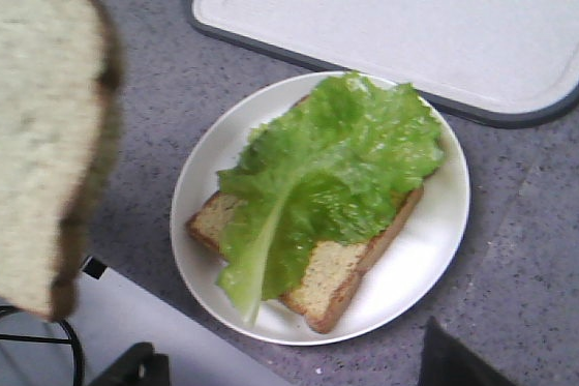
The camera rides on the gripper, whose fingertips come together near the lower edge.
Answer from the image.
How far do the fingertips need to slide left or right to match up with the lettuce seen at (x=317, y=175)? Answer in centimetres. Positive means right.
+1.6

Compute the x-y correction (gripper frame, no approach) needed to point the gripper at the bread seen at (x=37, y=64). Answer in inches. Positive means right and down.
-3.8, -2.5

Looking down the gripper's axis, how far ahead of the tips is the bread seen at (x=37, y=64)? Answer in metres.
0.108

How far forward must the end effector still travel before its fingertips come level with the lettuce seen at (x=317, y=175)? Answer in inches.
7.0

